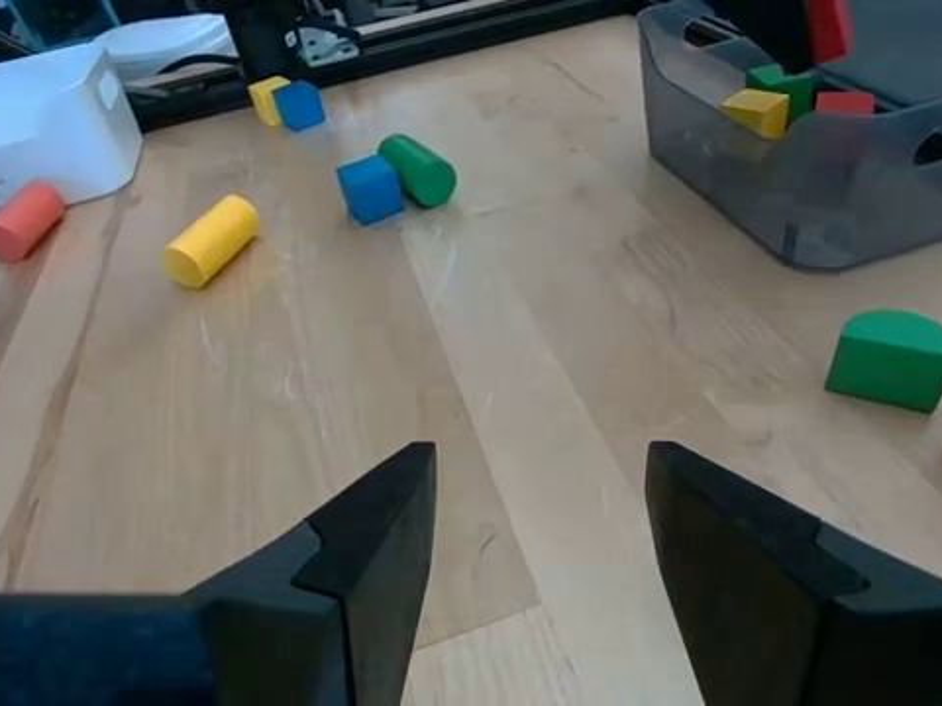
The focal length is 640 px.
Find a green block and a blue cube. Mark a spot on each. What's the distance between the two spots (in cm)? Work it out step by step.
Green block: at (899, 352), depth ≈ 23.0 cm
Blue cube: at (367, 175), depth ≈ 39.3 cm
Difference across the image ≈ 24.9 cm
Depth difference = 39.3 - 23.0 = 16.3 cm
Total distance = sqrt(difference across the image^2 + depth difference^2) = sqrt(24.9^2 + 16.3^2) = 29.8 cm
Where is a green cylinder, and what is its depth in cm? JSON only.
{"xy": [424, 169], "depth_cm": 39.5}
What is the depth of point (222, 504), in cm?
25.7
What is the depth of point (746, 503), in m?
0.079
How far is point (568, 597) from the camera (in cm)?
20.8
